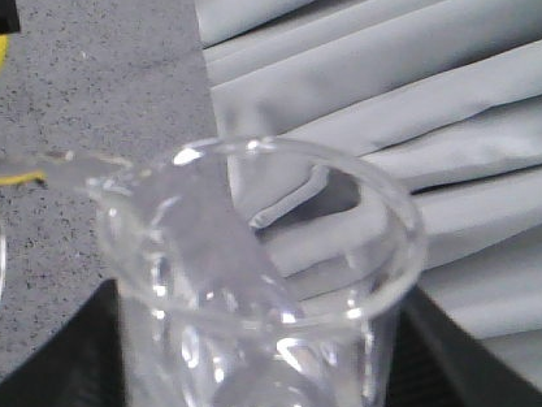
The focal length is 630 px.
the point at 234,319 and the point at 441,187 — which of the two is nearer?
the point at 234,319

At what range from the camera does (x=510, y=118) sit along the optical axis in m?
0.51

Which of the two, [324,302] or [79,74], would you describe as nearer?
[324,302]

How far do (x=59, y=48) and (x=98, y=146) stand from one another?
7.1cm

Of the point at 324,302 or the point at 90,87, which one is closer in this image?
the point at 324,302

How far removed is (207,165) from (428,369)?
0.04 meters

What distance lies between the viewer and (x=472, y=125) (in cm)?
51.9

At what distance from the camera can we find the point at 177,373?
97 mm

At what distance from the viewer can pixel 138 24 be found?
0.53 metres

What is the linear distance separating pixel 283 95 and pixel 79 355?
0.53 metres

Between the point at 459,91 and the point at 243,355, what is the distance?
464 mm

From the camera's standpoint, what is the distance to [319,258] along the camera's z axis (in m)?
0.13

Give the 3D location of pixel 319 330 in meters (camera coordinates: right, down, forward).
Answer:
(0.007, 0.018, 0.090)

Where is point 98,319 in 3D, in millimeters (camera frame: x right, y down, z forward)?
(-26, 17, 97)

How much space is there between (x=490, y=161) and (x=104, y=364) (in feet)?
1.52

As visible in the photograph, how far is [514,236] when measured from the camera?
0.54m

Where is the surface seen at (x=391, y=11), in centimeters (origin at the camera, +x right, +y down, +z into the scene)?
(10.7, -17.0, 55.4)

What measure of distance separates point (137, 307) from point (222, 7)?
0.57 metres

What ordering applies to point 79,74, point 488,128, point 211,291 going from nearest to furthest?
point 211,291 < point 79,74 < point 488,128

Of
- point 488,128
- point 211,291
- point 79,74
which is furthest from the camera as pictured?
point 488,128

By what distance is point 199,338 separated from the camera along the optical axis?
0.09 meters

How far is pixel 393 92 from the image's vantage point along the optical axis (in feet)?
1.86

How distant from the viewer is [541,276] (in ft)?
1.71
